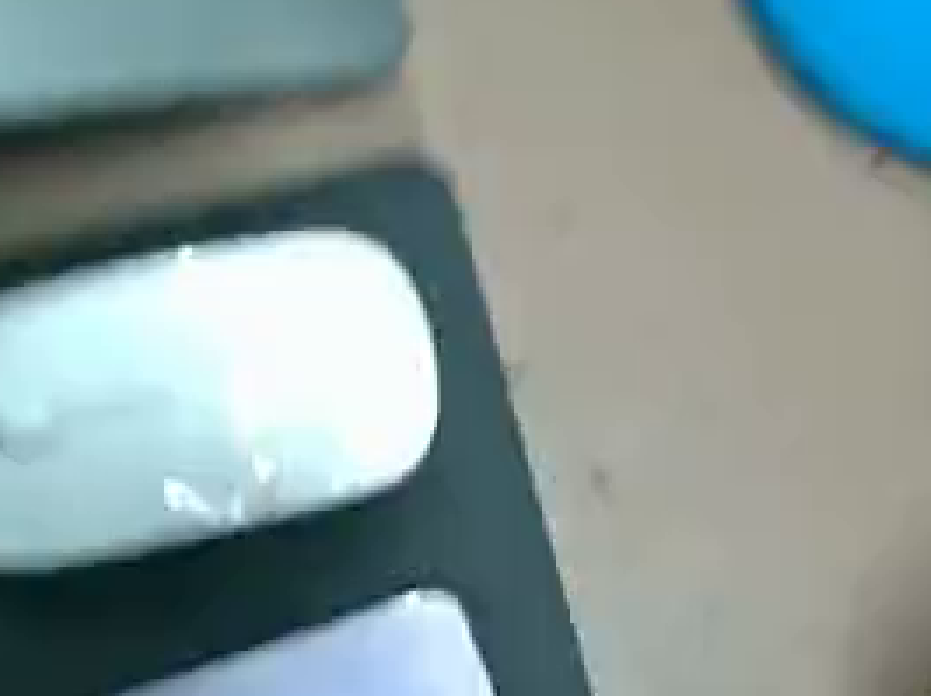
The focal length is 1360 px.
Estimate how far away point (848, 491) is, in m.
0.325
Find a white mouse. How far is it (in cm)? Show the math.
Location: (145, 403)
Edge pixels: (142, 255), (206, 535)
Span in the image = √((206 - 142)² + (535 - 255)²) = 287 px
Actual span ≈ 6.0 cm
Distance = focal length × actual span / span in the image = 1360 × 6.0 / 287 = 28.4 cm
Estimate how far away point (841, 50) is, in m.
0.317
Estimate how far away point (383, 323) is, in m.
0.290
